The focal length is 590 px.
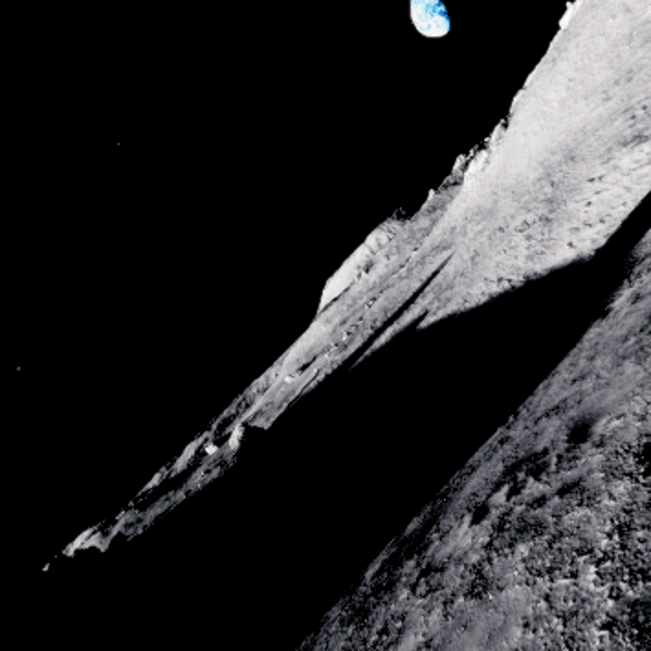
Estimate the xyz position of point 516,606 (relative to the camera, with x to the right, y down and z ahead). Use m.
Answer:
(1.67, 2.38, 5.00)

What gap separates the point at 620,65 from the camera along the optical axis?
5354cm

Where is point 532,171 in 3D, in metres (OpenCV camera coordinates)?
(23.62, -17.38, 62.71)

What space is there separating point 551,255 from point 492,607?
3500 cm

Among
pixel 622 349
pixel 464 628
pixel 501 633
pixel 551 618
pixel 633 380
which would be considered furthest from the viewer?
pixel 622 349

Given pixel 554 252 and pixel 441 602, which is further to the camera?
pixel 554 252

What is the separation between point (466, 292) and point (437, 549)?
42.3 meters

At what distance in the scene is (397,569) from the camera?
9.89 metres

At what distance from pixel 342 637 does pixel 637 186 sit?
30.6m

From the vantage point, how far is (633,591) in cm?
376

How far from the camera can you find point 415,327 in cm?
5962

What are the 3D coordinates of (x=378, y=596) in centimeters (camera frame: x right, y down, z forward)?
(91, 418, 932)

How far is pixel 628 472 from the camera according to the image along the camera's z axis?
17.4 ft

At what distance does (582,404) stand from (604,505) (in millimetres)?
3911

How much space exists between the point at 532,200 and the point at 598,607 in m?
52.3

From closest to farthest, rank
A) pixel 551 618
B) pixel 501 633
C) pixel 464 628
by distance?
pixel 551 618, pixel 501 633, pixel 464 628

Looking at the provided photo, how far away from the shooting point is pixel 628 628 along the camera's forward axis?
351cm

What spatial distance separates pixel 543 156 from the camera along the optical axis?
6195cm

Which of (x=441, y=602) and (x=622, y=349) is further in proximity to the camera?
(x=622, y=349)

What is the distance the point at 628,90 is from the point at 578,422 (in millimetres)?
47957

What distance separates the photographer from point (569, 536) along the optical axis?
5.24m

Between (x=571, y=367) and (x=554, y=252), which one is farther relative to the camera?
(x=554, y=252)

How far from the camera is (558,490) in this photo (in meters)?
6.43
